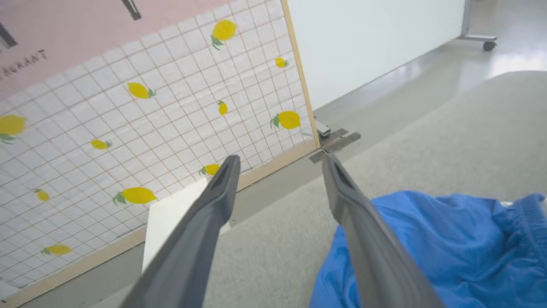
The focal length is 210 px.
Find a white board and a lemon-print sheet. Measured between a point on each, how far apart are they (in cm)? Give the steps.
White board: at (361, 37), depth: about 95.6 cm
Lemon-print sheet: at (126, 127), depth: about 59.4 cm
Difference across the image: about 94.5 cm
Depth difference = 95.6 - 59.4 = 36.2 cm
Distance = sqrt(difference across the image^2 + depth difference^2) = sqrt(94.5^2 + 36.2^2) = 101.2 cm
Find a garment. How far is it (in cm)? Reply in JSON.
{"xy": [473, 241], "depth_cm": 15.8}
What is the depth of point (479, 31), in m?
1.372
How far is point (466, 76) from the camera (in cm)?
102.7
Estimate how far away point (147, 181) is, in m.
0.694
